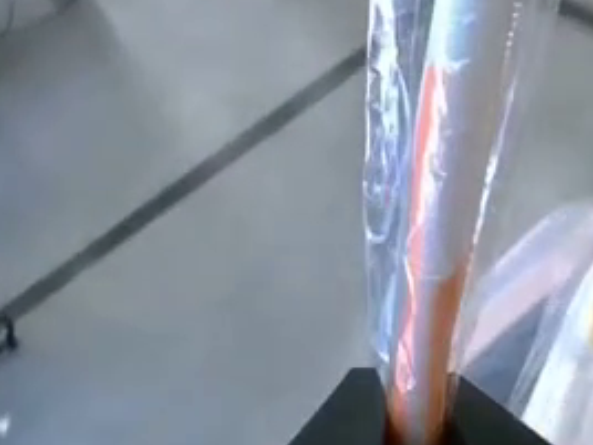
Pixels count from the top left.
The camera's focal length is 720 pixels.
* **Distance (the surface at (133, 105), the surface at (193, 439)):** 1.13 m
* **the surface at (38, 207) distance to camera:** 1.93 m
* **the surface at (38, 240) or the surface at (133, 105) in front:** the surface at (38, 240)
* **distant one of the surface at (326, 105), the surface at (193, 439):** the surface at (326, 105)
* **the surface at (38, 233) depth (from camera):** 1.85 m
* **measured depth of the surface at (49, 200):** 1.94 m
